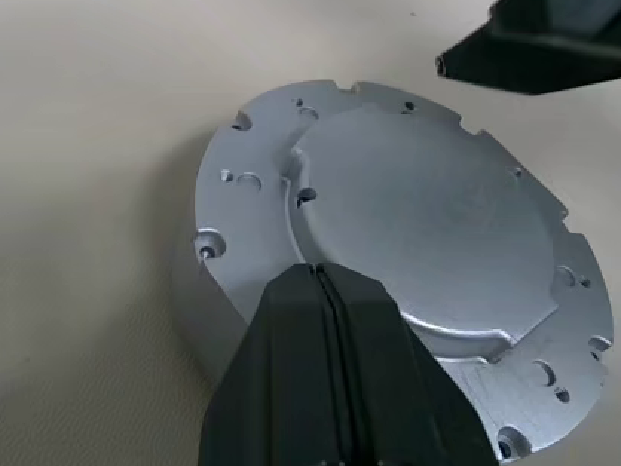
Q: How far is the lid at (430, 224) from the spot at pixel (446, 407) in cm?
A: About 6.4 cm.
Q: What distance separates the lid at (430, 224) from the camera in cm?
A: Approximately 12.5 cm.
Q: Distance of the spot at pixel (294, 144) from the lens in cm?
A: Roughly 12.9 cm.
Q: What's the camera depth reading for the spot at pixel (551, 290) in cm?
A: 13.1 cm, roughly.
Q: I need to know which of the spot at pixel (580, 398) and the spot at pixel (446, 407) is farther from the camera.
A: Farther: the spot at pixel (580, 398)
